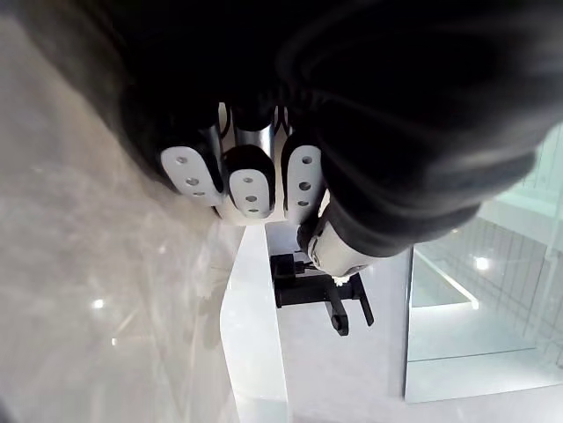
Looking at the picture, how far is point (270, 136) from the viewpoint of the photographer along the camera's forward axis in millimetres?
103

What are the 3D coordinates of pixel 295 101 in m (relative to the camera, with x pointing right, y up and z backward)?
(0.002, 0.032, -0.071)

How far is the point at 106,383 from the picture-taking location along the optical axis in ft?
0.21

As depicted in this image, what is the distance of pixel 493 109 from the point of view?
40mm

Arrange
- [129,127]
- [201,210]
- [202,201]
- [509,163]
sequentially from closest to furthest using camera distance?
[509,163], [129,127], [202,201], [201,210]

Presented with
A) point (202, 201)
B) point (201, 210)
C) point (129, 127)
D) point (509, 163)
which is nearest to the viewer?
point (509, 163)

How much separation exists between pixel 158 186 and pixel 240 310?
377mm

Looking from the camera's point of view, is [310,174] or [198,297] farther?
[198,297]

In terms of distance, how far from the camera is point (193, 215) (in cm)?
12.4

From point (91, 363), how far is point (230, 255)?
136 millimetres

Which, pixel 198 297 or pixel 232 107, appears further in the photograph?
pixel 198 297

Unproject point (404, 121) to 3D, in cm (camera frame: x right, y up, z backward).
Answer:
(2.2, 1.9, -5.0)

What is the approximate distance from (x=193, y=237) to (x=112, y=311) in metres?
0.06

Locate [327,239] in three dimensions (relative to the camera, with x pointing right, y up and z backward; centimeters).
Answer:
(1.3, -0.6, -8.5)

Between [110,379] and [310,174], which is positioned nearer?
[110,379]

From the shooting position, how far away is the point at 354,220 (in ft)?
0.23

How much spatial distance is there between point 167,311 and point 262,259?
1.083 feet

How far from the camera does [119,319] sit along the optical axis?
7.0 centimetres

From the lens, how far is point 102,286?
0.07m

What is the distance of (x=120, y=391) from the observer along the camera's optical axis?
7.1 cm

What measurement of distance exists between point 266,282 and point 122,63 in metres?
0.40

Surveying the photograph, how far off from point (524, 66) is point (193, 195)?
99 mm

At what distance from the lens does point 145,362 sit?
8.5cm
